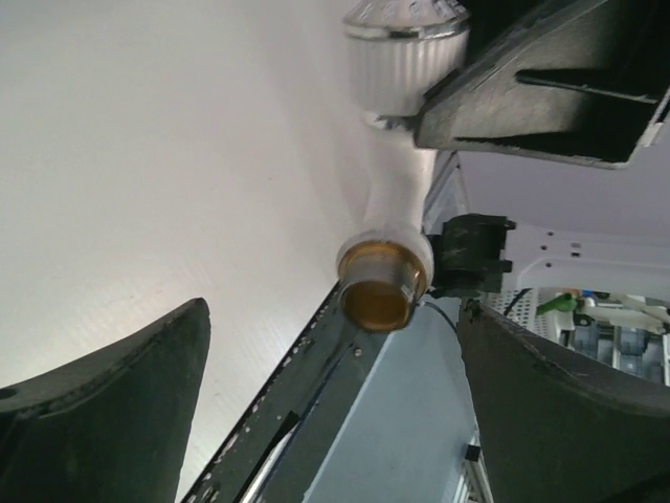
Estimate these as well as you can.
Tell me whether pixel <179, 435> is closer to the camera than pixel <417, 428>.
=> Yes
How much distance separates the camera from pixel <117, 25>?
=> About 28.4 cm
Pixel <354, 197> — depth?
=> About 51.1 cm
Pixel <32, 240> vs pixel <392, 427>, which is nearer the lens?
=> Pixel <32, 240>
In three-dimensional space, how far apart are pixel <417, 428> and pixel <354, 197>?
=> About 35.4 cm
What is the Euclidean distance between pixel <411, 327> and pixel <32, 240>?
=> About 48.5 cm
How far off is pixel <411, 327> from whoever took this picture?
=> About 62.9 cm
